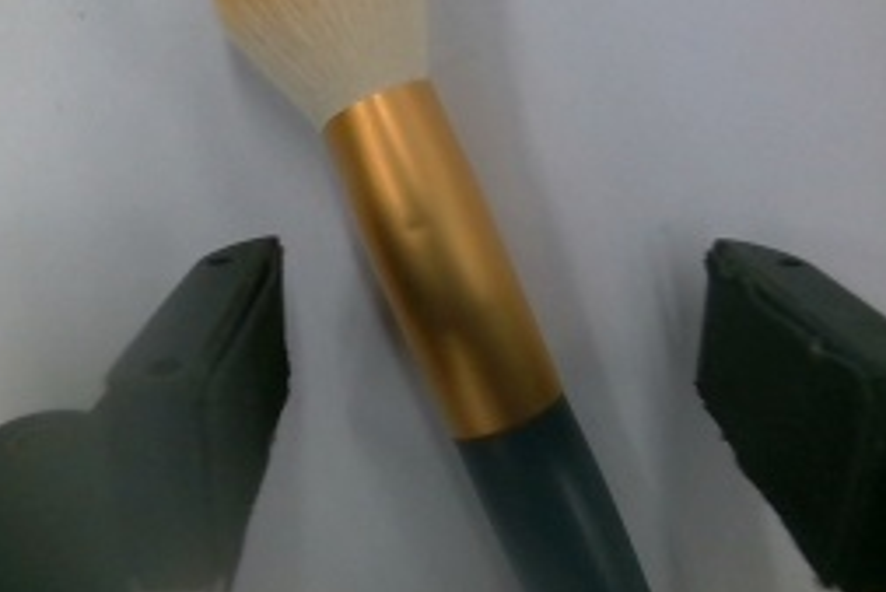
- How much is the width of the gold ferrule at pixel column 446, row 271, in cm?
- 1.6 centimeters
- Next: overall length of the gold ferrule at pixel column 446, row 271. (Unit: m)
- 0.045 meters
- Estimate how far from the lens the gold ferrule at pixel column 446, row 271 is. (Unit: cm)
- 9.7 centimeters
